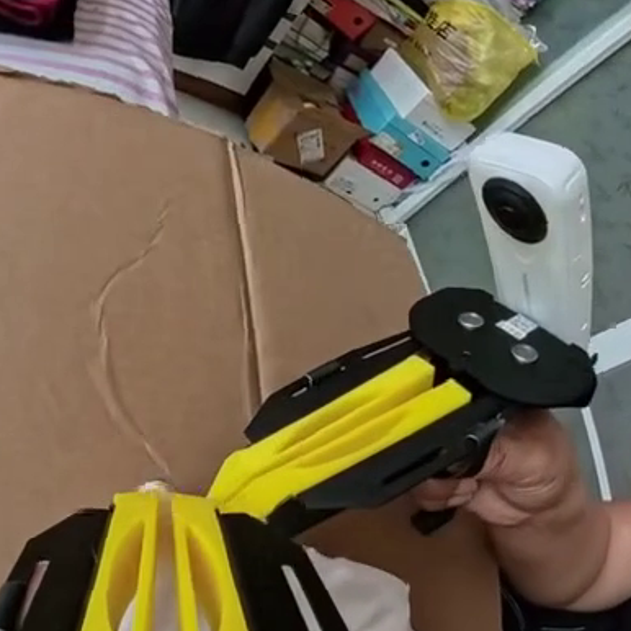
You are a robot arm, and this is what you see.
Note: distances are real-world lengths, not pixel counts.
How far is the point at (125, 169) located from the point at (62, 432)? approx. 25.4 cm
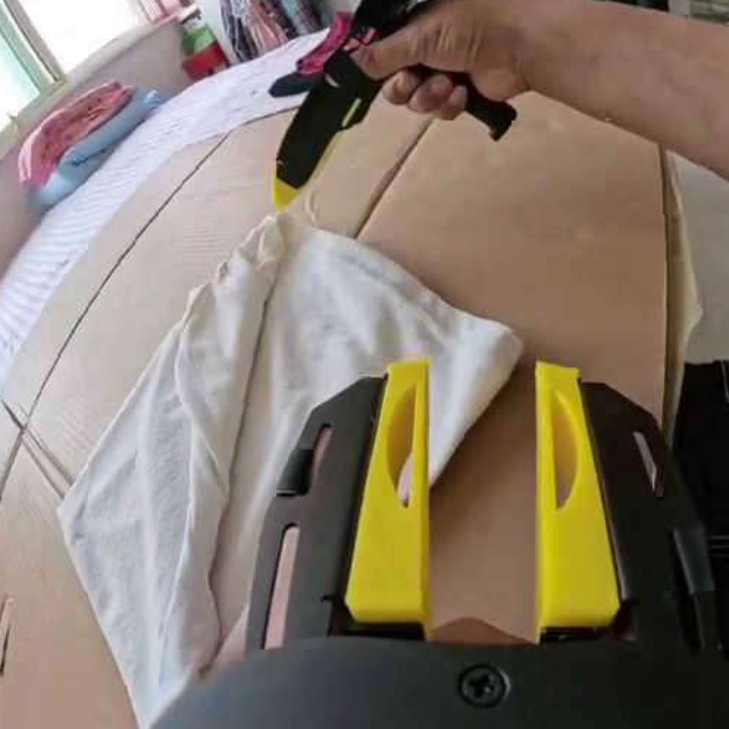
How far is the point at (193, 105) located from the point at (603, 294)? approx. 176.1 cm
